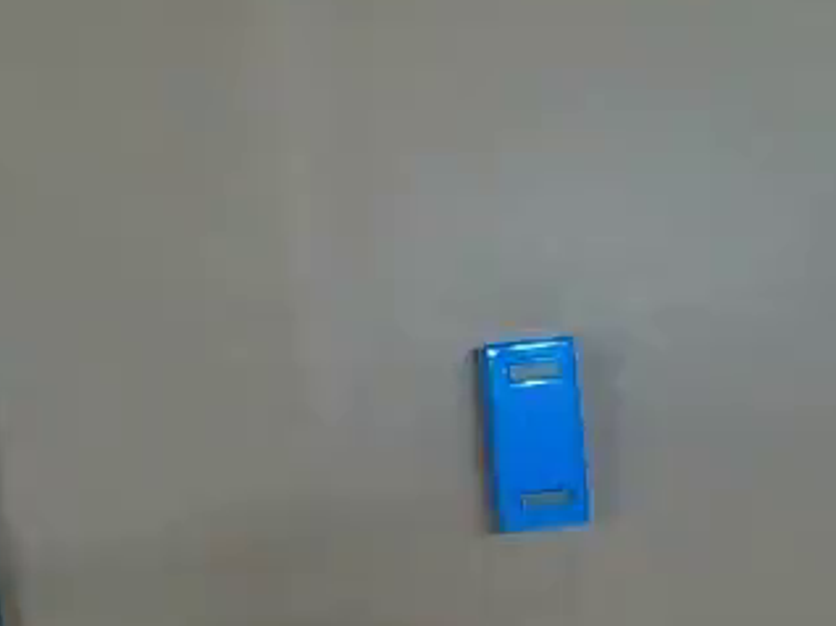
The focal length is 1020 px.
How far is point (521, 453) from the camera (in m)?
0.580
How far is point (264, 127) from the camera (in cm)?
59.9
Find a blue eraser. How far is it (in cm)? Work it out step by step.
Position in the image: (529, 380)
Endpoints: (526, 339), (542, 528)
Apparent span = √((542 − 526)² + (528 − 339)²) = 190 px
Physical span ≈ 10.8 cm
Depth = focal length × physical span / apparent span = 1020 × 10.8 / 190 = 58.0 cm
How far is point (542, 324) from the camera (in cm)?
60.6
